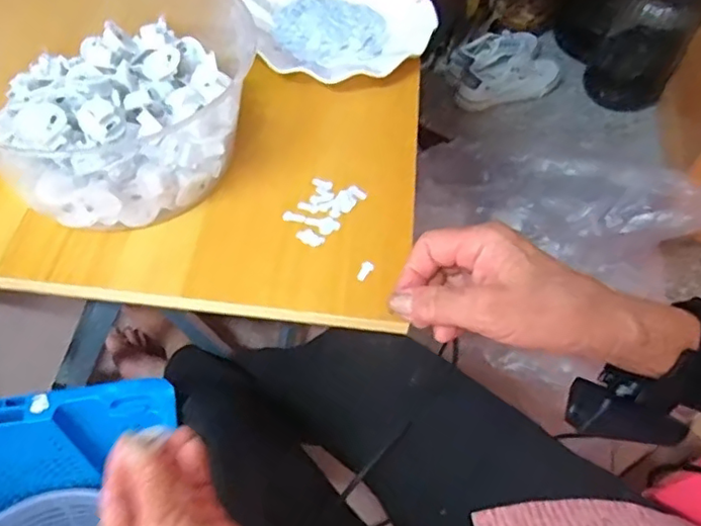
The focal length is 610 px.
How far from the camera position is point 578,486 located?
19.21 inches

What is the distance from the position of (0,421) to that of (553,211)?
824 mm

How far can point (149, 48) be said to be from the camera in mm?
513

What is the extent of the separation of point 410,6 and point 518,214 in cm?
48.1

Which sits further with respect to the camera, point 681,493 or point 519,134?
point 519,134

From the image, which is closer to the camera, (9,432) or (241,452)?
(241,452)

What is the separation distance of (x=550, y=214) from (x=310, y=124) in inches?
22.63

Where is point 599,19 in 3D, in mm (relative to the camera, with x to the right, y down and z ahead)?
(558, -547, 1463)

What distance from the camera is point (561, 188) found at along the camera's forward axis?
966 mm

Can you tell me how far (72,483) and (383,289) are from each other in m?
0.542

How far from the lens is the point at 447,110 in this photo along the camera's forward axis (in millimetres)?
1309

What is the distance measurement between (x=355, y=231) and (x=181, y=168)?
13.8 centimetres

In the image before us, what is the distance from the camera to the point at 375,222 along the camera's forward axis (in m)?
0.476

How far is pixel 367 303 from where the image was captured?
1.407ft

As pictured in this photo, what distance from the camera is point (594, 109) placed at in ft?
4.670

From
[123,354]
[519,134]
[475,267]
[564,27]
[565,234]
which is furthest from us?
[564,27]

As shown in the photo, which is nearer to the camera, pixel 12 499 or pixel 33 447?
pixel 33 447

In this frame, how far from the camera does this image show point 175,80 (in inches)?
20.11

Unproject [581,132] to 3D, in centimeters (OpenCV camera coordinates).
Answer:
(51.1, -28.9, 142.3)

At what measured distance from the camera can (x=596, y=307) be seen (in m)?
0.333

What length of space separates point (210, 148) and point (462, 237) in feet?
0.694

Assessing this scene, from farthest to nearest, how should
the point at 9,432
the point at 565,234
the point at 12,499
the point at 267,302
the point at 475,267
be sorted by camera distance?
1. the point at 565,234
2. the point at 12,499
3. the point at 9,432
4. the point at 267,302
5. the point at 475,267

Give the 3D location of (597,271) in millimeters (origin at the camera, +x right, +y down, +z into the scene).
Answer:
(390, 16, 997)
